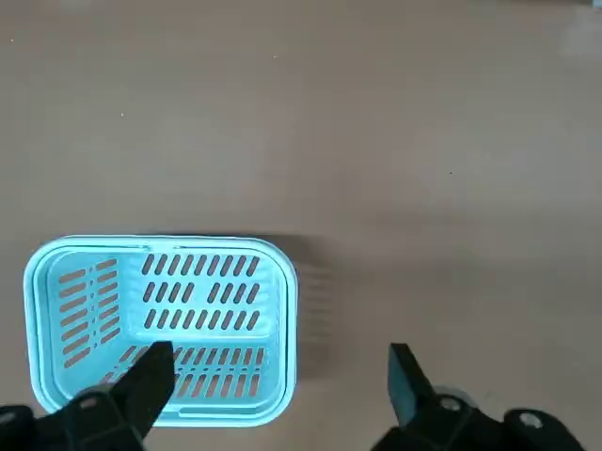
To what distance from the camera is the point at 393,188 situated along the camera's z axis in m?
0.59

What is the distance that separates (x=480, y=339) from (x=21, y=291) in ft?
2.57

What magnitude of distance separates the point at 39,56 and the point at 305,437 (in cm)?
76.6

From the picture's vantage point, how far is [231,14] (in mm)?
557

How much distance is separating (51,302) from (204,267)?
0.22 meters

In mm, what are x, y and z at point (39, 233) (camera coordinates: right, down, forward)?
(-435, 5, 597)

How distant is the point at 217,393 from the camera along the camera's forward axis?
1.589 ft

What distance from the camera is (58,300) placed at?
18.11 inches

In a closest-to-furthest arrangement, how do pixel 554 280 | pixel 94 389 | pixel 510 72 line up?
pixel 94 389
pixel 510 72
pixel 554 280

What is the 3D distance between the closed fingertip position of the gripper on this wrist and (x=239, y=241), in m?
0.28

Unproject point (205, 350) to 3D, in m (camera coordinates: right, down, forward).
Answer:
(-0.158, 0.196, 0.594)

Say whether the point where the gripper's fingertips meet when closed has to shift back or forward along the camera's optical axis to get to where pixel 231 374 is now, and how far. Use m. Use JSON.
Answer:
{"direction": "forward", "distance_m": 0.373}

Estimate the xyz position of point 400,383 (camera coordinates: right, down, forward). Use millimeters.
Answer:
(32, 51, 120)

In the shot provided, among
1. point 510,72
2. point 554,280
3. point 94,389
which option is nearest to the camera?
point 94,389

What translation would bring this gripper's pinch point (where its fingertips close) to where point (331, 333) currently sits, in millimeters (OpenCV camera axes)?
(57, 124, 464)

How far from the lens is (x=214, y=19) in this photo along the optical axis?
1.831 feet

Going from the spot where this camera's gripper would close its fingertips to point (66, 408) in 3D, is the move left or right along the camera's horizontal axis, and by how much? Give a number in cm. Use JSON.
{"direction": "left", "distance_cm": 5.4}

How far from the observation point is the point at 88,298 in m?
0.52

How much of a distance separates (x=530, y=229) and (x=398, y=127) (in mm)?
280

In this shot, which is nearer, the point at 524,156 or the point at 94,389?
the point at 94,389

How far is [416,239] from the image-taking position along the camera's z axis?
1.973ft

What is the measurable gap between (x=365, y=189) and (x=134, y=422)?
52.0 cm

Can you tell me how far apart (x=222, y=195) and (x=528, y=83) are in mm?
518

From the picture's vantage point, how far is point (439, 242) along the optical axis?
1.976 feet

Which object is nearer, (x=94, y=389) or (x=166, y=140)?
(x=94, y=389)

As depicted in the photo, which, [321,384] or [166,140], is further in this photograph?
[321,384]

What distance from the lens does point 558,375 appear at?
0.63 metres
